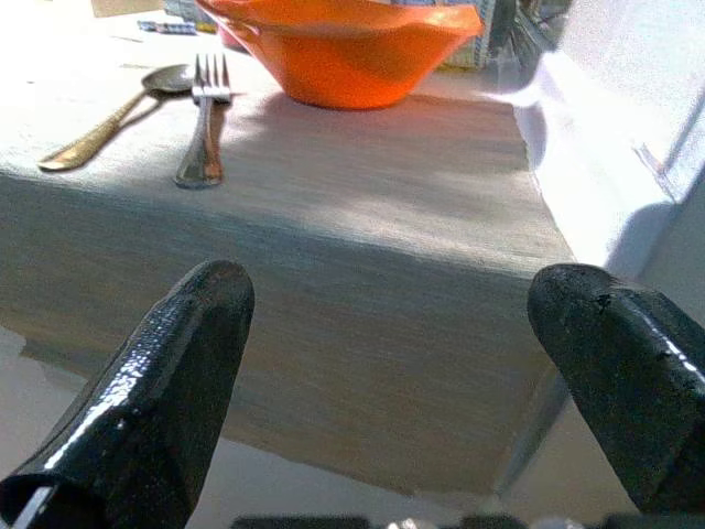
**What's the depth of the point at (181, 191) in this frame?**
7.4 in

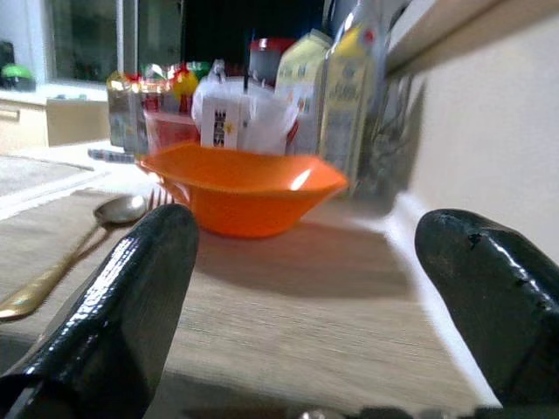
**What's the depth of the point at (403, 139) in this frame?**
18.4 in

